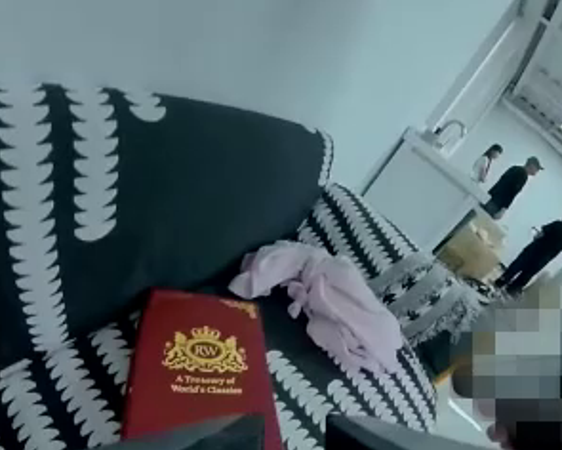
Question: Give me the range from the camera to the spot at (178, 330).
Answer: 348 millimeters

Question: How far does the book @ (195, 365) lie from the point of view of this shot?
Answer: 315 millimeters

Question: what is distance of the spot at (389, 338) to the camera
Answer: 514 millimeters

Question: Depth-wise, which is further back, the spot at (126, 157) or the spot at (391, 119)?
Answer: the spot at (391, 119)

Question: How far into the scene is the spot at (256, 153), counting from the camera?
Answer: 490 millimeters

